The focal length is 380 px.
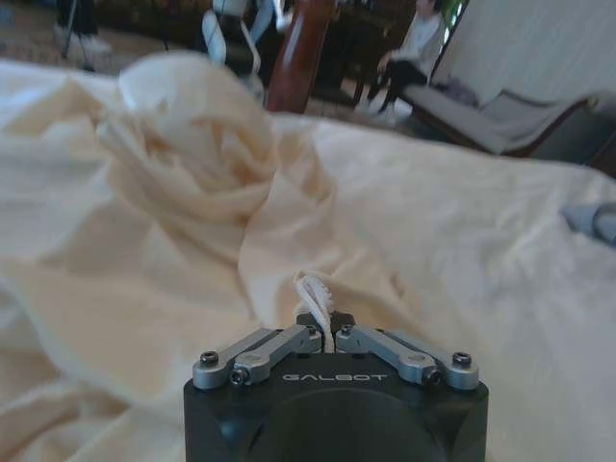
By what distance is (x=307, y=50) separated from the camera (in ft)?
2.70

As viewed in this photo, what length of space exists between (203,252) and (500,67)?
4.12 metres

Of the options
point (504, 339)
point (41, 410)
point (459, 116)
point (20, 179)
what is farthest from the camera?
point (459, 116)

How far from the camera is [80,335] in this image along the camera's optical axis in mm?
223

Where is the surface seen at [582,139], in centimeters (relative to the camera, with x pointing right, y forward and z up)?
(198.4, 266.0, 67.5)

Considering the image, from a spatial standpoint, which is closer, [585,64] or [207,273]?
[207,273]

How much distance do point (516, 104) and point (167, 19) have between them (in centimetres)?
312.1

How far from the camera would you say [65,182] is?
1.021ft

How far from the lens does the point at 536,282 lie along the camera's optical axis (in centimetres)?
50.5

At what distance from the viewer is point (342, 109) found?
3.52 m

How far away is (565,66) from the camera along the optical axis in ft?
10.21

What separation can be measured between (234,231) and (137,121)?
140 millimetres

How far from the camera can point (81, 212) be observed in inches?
11.61

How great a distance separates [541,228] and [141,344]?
0.70 m

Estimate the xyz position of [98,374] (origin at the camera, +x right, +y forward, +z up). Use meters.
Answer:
(-0.113, 0.205, -0.077)

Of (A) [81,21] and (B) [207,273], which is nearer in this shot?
(B) [207,273]

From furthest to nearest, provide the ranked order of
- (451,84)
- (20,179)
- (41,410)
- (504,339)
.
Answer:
(451,84), (504,339), (20,179), (41,410)

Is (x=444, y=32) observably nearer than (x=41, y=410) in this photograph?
No

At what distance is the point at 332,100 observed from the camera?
358.2 centimetres

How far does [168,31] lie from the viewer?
319.3 centimetres

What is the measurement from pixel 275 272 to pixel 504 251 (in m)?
0.39

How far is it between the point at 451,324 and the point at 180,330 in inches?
10.72

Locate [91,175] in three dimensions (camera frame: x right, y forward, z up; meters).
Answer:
(-0.180, 0.317, 0.049)
